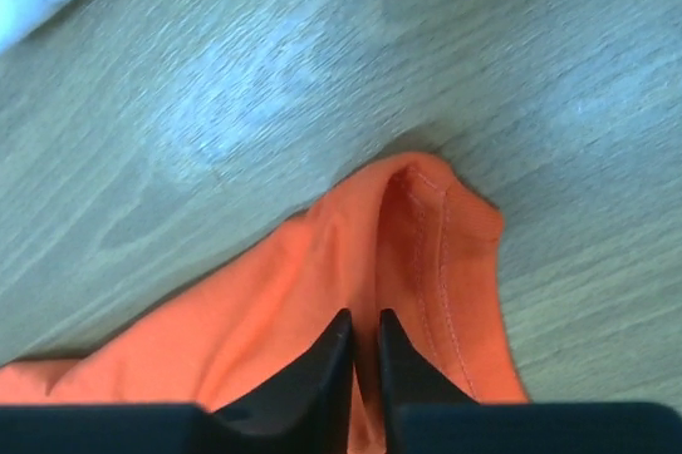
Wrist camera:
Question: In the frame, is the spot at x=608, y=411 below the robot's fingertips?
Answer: yes

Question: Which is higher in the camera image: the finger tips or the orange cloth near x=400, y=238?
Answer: the orange cloth near x=400, y=238

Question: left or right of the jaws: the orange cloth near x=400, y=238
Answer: right

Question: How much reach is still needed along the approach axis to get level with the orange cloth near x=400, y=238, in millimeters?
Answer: 23 mm

